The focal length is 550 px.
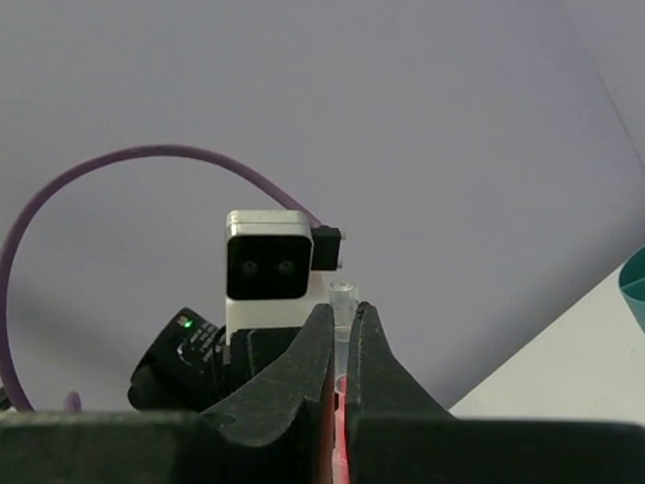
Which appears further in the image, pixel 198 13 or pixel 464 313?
pixel 464 313

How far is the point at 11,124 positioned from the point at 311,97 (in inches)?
13.83

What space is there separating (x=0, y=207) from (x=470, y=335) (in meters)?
0.629

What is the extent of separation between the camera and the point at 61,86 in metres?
0.665

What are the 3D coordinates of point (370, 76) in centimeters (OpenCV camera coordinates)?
(6.5, -22.2, 74.0)

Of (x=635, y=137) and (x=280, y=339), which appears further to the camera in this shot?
(x=635, y=137)

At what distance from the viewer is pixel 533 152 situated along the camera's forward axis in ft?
2.624

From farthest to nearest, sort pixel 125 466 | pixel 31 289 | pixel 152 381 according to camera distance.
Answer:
pixel 31 289 → pixel 152 381 → pixel 125 466

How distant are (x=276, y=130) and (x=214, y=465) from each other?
0.699 meters

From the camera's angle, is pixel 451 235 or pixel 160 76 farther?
pixel 451 235

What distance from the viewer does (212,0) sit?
69.1 centimetres

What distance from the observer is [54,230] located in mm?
677

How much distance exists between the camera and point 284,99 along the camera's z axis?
0.719 metres

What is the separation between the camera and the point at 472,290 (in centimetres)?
79.4

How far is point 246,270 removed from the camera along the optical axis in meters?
0.273

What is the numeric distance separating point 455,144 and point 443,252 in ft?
0.508

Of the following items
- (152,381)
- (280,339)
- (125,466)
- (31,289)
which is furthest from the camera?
(31,289)

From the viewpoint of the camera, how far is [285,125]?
0.722m

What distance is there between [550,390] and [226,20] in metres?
0.606

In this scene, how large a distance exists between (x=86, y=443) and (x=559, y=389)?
0.697 metres

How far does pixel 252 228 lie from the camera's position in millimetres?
267

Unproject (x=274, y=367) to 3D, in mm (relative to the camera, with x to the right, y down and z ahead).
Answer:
(-8, 23, 101)

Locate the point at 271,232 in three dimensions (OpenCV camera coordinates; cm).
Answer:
(-2.4, -0.4, 26.7)
